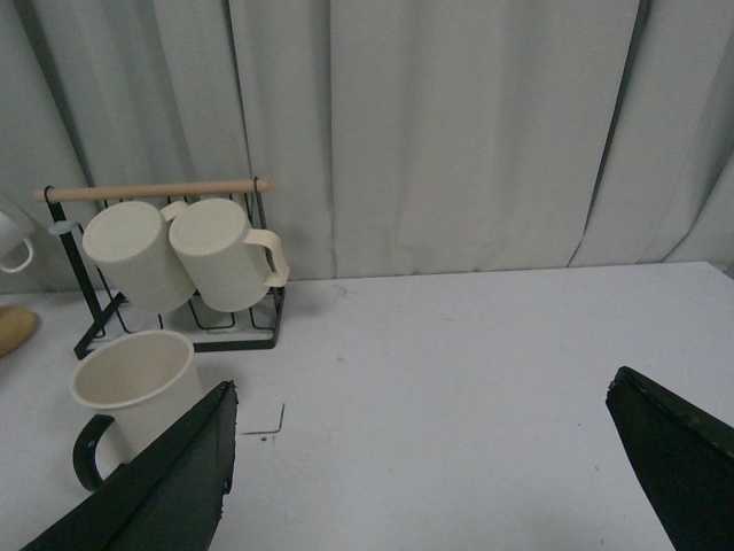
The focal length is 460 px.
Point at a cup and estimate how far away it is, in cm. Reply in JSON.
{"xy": [220, 249], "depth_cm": 42.1}
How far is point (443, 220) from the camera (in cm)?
60.0
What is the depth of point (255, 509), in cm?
35.5
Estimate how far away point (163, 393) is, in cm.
34.3
